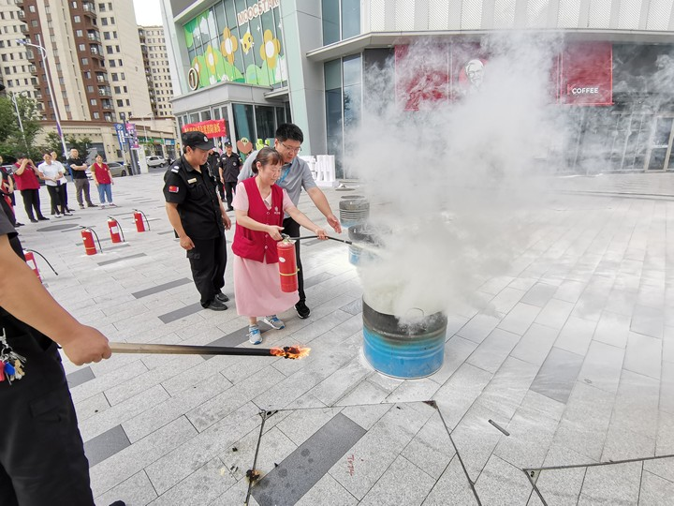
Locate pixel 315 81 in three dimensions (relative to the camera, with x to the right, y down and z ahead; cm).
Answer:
(-98, -797, 1518)

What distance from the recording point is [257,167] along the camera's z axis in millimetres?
2889

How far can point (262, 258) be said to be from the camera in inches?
124

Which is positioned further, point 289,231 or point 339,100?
point 339,100

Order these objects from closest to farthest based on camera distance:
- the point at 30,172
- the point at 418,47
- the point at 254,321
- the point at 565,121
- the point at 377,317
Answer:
the point at 377,317, the point at 254,321, the point at 565,121, the point at 418,47, the point at 30,172

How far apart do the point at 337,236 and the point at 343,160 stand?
9.63 metres

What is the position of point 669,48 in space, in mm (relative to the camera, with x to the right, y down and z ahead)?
(4019, -2470, 3928)

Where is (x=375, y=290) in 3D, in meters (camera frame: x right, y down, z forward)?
(0.34, 0.34, 2.89)

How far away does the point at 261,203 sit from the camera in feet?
9.75

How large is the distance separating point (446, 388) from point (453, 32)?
501 centimetres

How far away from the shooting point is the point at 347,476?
6.21ft

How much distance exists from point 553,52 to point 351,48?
11.3 m

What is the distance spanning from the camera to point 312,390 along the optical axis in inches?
102

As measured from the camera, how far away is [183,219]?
3520 millimetres

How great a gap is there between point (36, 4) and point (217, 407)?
77.7m

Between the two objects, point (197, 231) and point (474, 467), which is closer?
point (474, 467)

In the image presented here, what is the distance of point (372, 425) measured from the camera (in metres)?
2.22

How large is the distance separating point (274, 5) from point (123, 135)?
2037 centimetres

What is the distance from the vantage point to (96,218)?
992 centimetres

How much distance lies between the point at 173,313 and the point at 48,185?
9.46m

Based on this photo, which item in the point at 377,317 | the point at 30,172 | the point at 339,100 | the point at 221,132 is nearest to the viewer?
the point at 377,317

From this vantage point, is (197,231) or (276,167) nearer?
(276,167)

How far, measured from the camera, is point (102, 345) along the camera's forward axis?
1237 millimetres
